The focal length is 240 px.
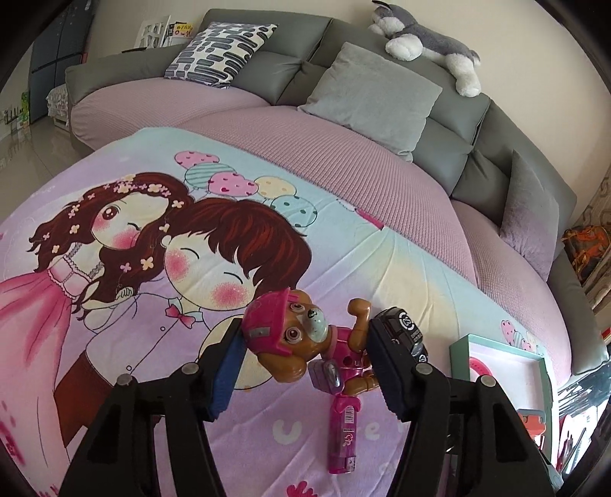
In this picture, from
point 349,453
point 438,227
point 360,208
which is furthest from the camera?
point 438,227

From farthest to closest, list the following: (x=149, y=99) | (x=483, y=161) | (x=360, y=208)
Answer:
(x=483, y=161)
(x=149, y=99)
(x=360, y=208)

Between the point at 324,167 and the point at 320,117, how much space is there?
1.160 ft

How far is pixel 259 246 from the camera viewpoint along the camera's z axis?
0.741 feet

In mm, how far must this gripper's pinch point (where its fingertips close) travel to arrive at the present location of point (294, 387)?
66

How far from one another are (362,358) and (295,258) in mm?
146

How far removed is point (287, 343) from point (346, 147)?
53.1cm

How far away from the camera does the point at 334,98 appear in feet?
1.957

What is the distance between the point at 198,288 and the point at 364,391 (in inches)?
5.87

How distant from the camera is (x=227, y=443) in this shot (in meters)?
0.116

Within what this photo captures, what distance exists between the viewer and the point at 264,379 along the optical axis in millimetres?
157

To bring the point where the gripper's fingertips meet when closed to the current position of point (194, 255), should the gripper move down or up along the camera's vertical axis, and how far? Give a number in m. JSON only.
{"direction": "up", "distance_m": 0.042}

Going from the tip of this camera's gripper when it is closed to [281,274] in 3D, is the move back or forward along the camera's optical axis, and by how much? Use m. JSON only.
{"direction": "forward", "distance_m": 0.084}

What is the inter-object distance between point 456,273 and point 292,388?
331 millimetres

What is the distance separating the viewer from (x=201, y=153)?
0.983 ft

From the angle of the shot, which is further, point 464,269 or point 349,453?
point 464,269

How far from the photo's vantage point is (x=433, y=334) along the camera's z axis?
0.765 ft

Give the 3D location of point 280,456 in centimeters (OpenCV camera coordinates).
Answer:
(-1.6, 13.2, 12.1)

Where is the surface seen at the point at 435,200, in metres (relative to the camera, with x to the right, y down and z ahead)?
(0.343, -0.164, 0.531)

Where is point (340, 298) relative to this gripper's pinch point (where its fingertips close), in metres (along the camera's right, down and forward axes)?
(0.034, -0.001, 0.091)

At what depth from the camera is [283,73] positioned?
0.727 metres

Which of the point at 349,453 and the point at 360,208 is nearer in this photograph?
the point at 349,453

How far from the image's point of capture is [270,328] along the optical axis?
0.300ft

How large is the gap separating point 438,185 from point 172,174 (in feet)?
2.610

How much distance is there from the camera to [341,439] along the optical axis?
0.134 metres

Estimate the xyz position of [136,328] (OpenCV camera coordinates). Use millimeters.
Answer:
(-128, 50, 141)

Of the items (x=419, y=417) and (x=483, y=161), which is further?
(x=483, y=161)
